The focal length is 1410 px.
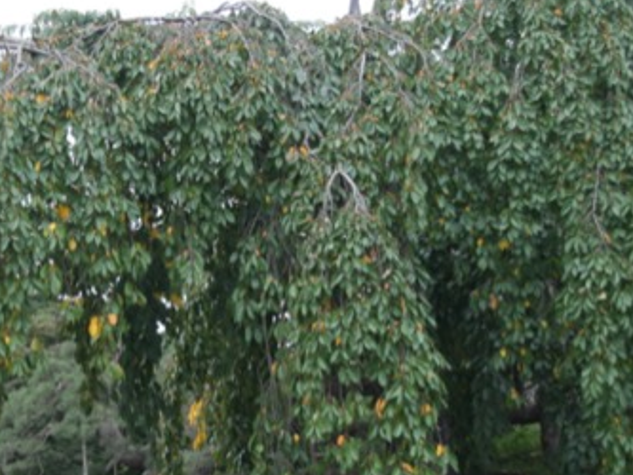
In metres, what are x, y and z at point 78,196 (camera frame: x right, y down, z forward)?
(-1.24, -0.22, 7.30)

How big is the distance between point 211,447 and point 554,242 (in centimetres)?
290

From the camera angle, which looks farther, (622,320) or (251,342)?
(251,342)

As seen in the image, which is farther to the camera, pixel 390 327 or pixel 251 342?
pixel 251 342

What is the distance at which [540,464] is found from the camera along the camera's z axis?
346 inches

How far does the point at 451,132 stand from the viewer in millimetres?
7429

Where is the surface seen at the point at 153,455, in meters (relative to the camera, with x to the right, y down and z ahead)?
(-1.10, 1.46, 9.36)

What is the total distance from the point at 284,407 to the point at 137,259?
43.8 inches

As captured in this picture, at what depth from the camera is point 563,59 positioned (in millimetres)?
7432

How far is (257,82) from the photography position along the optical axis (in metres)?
7.63

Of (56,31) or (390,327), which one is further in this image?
(56,31)

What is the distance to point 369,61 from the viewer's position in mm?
8050

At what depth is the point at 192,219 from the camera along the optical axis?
753cm

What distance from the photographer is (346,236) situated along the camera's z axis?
22.7ft

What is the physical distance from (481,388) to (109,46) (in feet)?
9.48

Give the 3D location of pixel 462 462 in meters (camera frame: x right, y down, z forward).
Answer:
(0.86, 1.33, 8.35)

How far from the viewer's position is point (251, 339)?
7701 mm

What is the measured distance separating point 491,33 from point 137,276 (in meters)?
2.33

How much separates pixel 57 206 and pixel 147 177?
60cm

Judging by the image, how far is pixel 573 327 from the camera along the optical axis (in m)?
7.13

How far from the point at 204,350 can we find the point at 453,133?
214 cm
